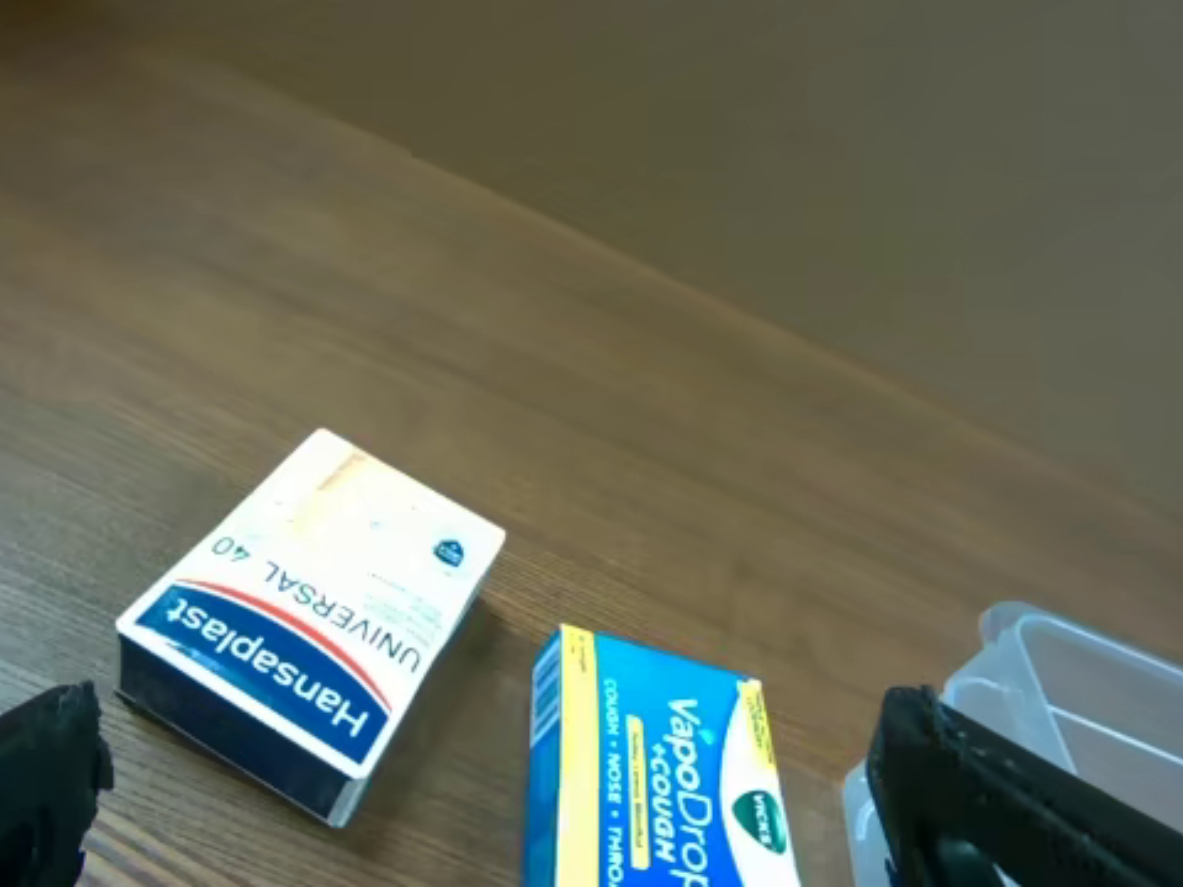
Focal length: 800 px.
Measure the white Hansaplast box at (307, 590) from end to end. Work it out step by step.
Physical size ≈ 10.8 cm
Opposite edges: (214, 753), (380, 464)
Size in the image = √((380 - 214)² + (753 - 464)²) = 333 px
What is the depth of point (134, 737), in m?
0.232
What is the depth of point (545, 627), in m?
0.316
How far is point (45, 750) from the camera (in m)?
0.083
